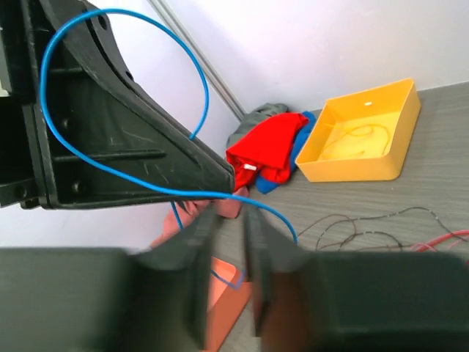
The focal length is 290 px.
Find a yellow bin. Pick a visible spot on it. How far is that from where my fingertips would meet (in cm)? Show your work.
Where the fingertips would meet: at (230, 210), depth ≈ 14.9 cm
Yellow bin: at (352, 169), depth ≈ 49.9 cm
Ahead = object depth - fingertip depth = 49.9 - 14.9 = 35.0 cm
Right of the fingertips ≈ 20.6 cm
Down from the fingertips ≈ -3.0 cm
Distance = √(ahead² + right² + down²) = √(35.0² + 20.6² + (-3.0)²) = 40.7 cm
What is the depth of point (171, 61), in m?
0.846
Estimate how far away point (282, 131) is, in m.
0.660
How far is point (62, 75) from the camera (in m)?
0.126
